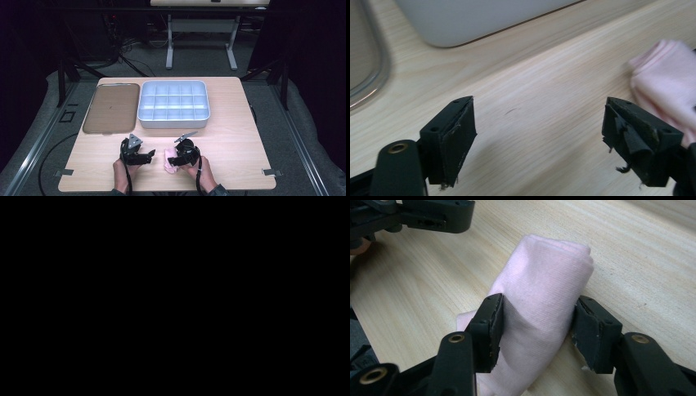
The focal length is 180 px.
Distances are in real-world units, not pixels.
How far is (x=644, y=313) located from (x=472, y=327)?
9.5 centimetres

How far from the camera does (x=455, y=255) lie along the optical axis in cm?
15.2

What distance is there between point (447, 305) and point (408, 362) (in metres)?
0.053

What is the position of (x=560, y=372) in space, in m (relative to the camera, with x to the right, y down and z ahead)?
(0.022, 0.045, 0.106)

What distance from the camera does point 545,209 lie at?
13.8 centimetres

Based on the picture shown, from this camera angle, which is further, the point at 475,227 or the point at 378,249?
the point at 378,249

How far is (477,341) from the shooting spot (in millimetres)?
68

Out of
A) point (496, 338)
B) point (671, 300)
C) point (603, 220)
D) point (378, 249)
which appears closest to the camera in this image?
point (496, 338)

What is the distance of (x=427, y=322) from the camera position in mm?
142

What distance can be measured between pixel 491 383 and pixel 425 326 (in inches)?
3.18

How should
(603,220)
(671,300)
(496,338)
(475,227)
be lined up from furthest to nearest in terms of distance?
(475,227), (603,220), (671,300), (496,338)

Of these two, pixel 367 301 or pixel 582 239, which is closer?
pixel 582 239

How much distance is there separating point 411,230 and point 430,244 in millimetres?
34

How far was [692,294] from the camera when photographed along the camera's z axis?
0.318 feet

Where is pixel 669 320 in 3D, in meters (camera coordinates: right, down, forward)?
(0.081, 0.012, 0.097)

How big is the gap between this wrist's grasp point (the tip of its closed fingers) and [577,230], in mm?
64

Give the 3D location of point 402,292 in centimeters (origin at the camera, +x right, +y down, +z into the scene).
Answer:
(-10.9, -0.5, 15.8)

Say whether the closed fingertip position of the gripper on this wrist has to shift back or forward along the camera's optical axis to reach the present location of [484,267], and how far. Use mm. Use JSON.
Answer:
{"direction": "forward", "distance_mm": 28}

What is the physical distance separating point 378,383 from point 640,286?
12.8 cm

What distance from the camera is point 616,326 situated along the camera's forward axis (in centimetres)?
6.5

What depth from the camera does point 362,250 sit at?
16.9 centimetres

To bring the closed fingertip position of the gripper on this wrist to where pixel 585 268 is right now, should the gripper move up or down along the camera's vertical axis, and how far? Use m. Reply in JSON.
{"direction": "up", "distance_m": 0.020}

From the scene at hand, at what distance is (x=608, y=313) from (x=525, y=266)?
4.3cm

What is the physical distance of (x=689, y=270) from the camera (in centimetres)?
10.1

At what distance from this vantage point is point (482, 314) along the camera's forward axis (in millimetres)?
73

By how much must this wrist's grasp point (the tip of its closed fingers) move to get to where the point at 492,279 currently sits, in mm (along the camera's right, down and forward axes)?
(-32, -20, 23)
